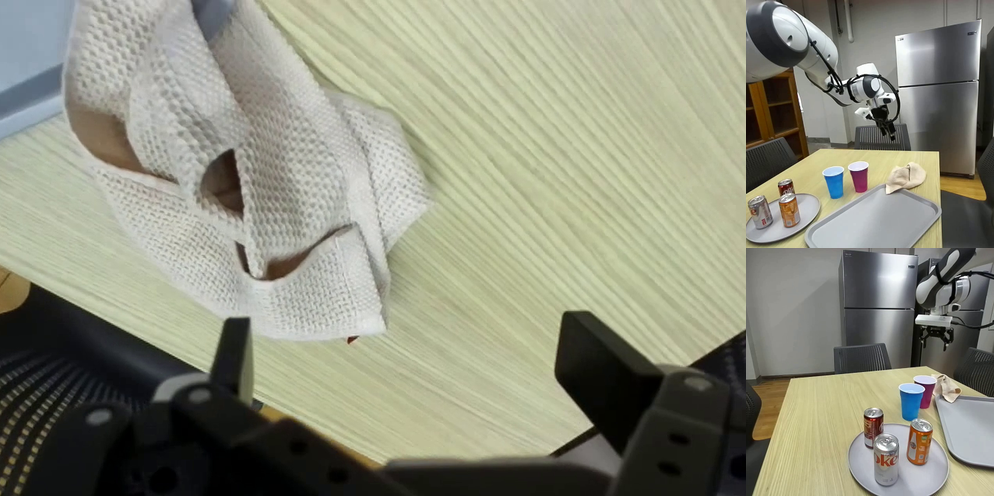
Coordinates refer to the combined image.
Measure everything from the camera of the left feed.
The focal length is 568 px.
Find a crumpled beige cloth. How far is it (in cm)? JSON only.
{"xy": [293, 178], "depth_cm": 32.3}
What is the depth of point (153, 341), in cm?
43.1
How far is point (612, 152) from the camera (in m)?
0.362
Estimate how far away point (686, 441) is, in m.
0.089
